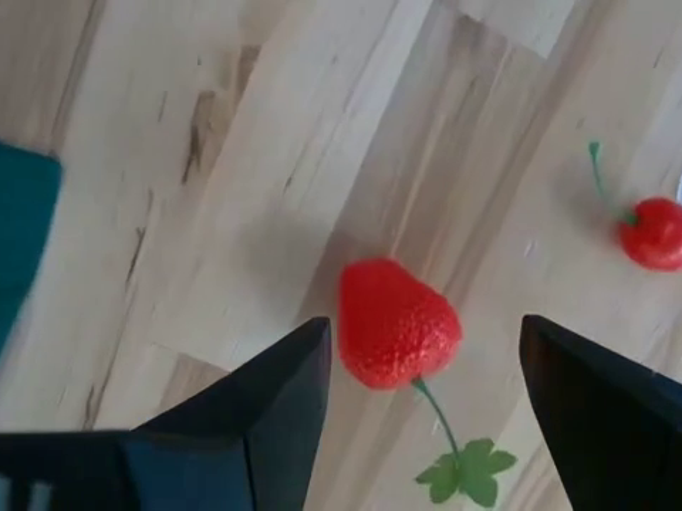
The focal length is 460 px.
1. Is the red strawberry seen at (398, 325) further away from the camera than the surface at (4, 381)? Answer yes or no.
no
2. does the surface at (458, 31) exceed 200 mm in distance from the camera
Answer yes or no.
no
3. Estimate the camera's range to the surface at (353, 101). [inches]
Approximately 6.3 in.
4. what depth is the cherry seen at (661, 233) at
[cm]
The depth is 14.4 cm.
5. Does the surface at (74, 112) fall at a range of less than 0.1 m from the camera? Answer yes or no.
no
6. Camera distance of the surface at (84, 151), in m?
Roughly 0.165 m from the viewpoint.
